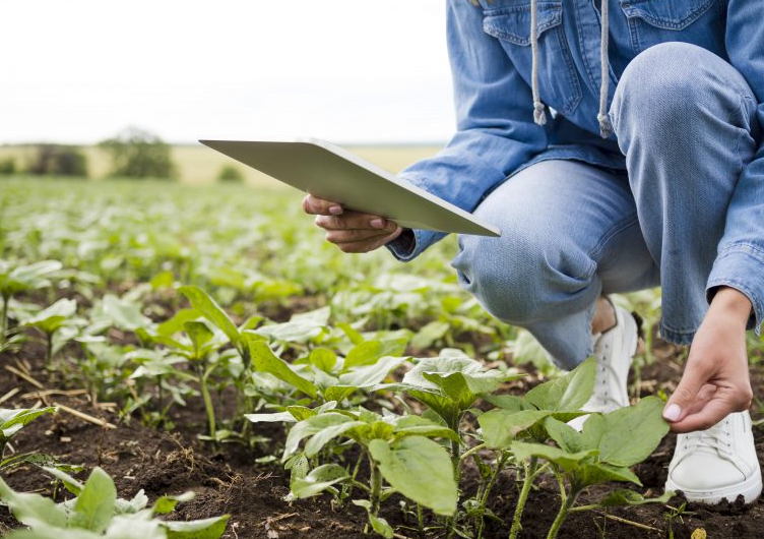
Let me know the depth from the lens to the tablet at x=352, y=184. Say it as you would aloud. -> ninety-seven centimetres
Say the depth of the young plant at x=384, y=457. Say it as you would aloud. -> eighty-three centimetres
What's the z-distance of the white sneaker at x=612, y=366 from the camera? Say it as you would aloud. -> one hundred twenty-three centimetres
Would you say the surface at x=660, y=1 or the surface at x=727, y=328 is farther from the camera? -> the surface at x=660, y=1
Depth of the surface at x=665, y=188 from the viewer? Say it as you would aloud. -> one hundred three centimetres
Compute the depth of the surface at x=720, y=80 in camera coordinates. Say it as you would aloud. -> one hundred two centimetres
